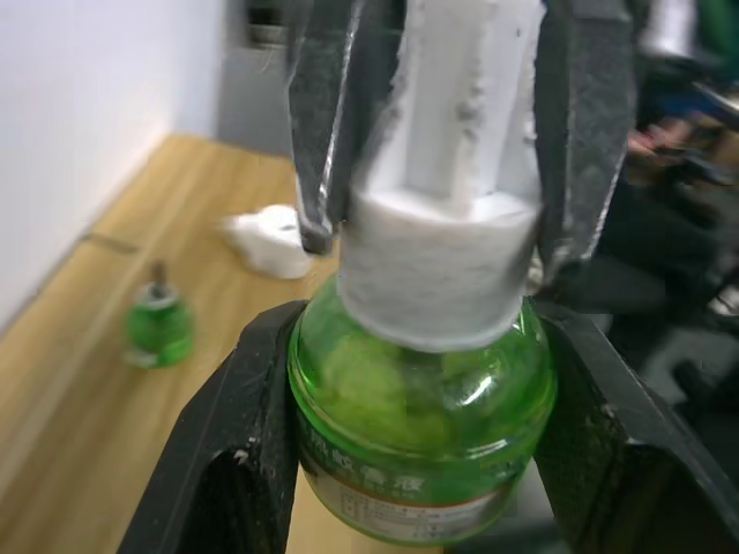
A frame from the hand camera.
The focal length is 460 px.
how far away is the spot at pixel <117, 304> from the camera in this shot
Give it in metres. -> 0.340
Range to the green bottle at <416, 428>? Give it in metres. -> 0.060
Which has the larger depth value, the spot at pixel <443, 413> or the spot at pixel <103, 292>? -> spot at pixel <103, 292>
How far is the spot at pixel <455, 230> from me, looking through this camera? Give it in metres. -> 0.050
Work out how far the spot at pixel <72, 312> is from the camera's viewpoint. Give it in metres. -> 0.326
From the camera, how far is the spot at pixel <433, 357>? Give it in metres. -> 0.060
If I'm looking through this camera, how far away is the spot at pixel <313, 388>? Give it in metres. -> 0.065
